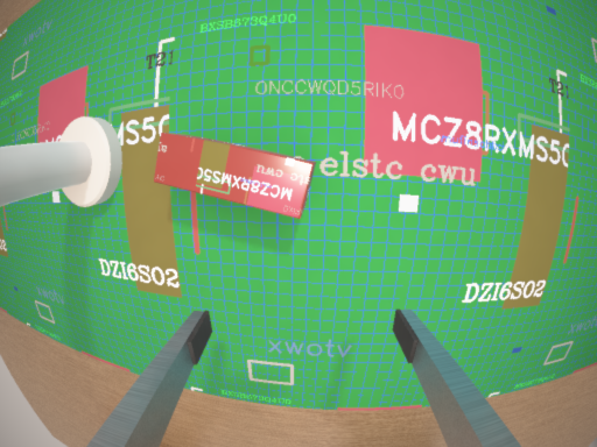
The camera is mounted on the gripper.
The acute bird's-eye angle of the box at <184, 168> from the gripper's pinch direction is 14 degrees.
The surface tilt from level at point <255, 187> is 0 degrees.
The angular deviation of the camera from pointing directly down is 15 degrees.
